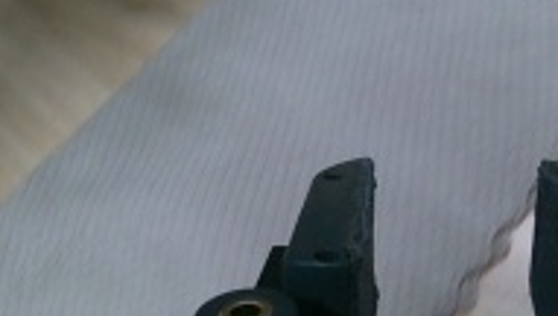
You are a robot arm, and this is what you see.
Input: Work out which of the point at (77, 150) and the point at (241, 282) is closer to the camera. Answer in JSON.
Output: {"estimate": "point at (241, 282)"}
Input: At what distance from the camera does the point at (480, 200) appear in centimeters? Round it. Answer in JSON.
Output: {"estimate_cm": 14}
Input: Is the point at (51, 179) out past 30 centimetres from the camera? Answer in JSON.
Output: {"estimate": false}
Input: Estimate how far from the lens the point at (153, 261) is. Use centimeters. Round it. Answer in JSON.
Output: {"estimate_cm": 17}
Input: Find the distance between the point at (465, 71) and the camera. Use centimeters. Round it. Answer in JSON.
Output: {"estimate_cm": 17}
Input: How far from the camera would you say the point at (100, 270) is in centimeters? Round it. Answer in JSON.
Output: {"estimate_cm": 17}
